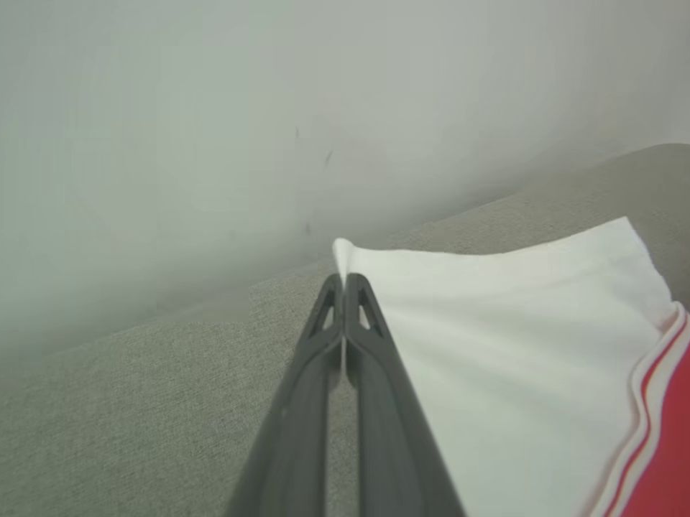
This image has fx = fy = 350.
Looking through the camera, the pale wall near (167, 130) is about 0.29 m away.
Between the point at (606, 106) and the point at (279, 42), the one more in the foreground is the point at (279, 42).
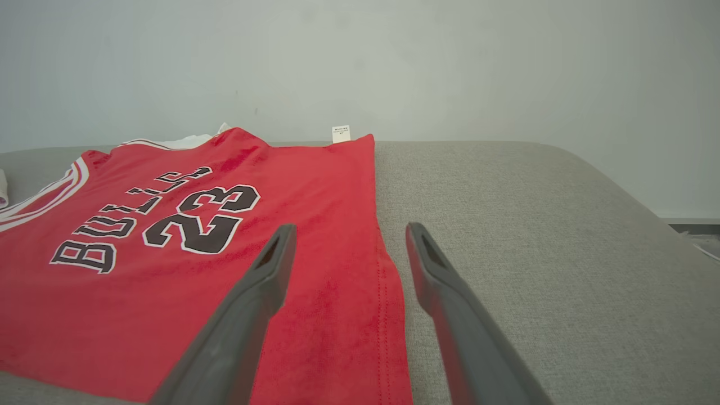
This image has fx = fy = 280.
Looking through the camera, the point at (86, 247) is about 0.22 m away.
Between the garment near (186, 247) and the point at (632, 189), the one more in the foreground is the garment near (186, 247).
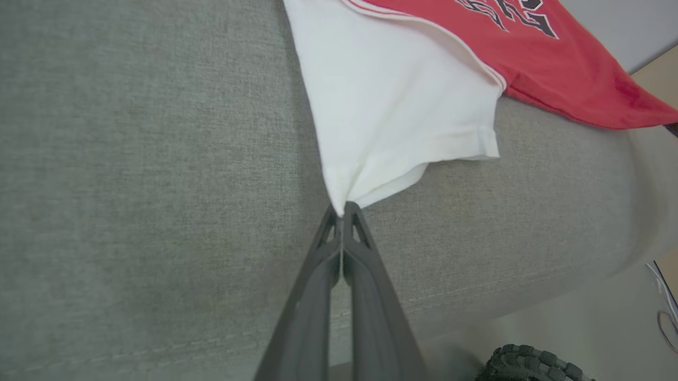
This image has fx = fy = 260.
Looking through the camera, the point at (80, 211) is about 0.09 m away.
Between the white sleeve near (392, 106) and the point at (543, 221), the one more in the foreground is the white sleeve near (392, 106).
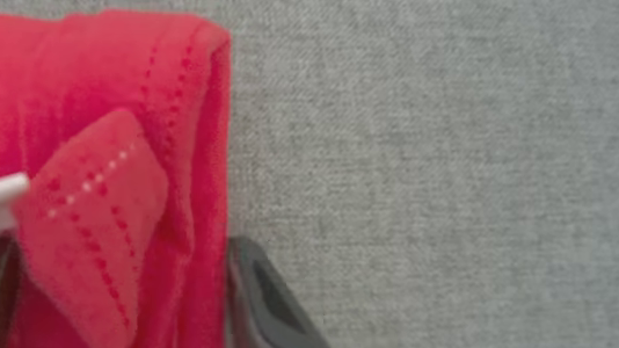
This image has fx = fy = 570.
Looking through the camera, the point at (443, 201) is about 0.12 m away.
